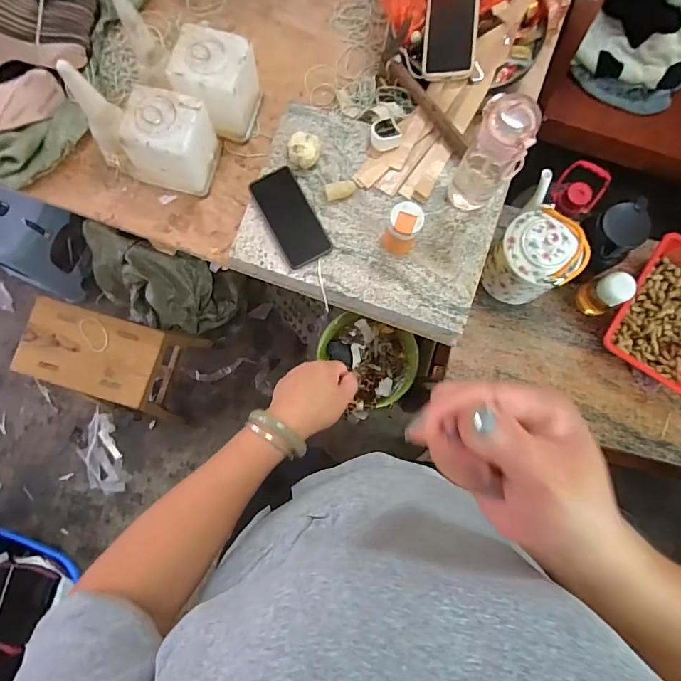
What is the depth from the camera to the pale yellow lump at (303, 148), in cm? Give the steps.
Edge pixels: (303, 131), (303, 170)
Actual size across the view ≈ 6.4 cm
Apparent size = 170 − 131 = 39 px
Focal length ≈ 420 px
Depth = focal length × actual size / apparent size = 420 × 6.4 / 39 = 68.9 cm
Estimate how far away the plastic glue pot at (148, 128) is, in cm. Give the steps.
Edge pixels: (57, 63), (208, 193)
Actual size across the view ≈ 32.3 cm
Apparent size = √((208 − 57)² + (193 − 63)²) = 199 px
Depth = focal length × actual size / apparent size = 420 × 32.3 / 199 = 68.2 cm
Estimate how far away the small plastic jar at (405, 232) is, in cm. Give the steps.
Edge pixels: (412, 201), (393, 255)
Actual size across the view ≈ 8.8 cm
Apparent size = √((412 − 393)² + (255 − 201)²) = 57 px
Depth = focal length × actual size / apparent size = 420 × 8.8 / 57 = 64.8 cm
